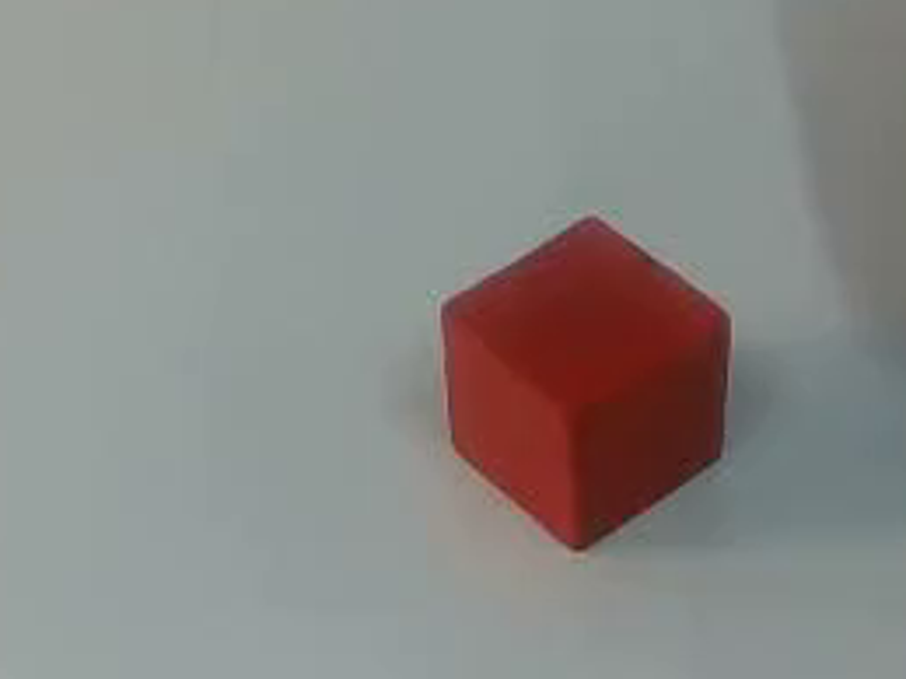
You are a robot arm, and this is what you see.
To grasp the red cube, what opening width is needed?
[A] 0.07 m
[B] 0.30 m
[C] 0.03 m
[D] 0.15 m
A
